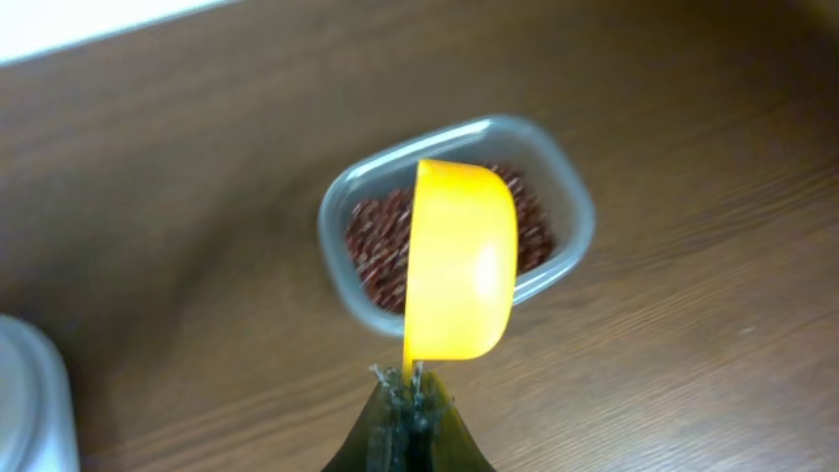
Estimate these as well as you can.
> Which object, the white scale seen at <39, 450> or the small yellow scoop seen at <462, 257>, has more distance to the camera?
white scale
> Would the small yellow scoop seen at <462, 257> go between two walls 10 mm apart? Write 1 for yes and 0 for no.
0
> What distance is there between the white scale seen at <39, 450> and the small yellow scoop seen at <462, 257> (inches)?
12.4
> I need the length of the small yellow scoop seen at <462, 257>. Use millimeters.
45
